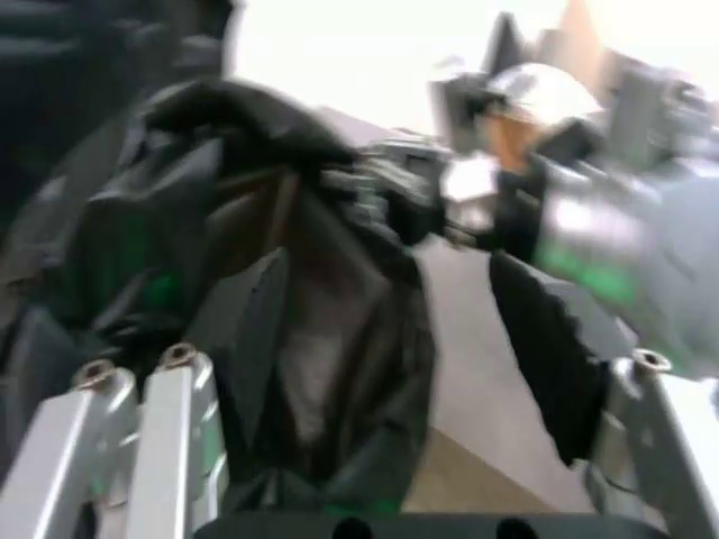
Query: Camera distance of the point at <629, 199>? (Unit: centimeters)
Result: 21.9 cm, roughly.
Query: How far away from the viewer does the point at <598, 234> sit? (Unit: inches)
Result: Looks like 8.9 in.
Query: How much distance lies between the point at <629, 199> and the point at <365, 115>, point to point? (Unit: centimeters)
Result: The distance is about 59.2 cm.
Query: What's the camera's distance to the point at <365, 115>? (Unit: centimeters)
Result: About 75.2 cm.
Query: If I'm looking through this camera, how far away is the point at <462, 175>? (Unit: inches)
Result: 9.7 in.
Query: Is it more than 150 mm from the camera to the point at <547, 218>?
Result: Yes.
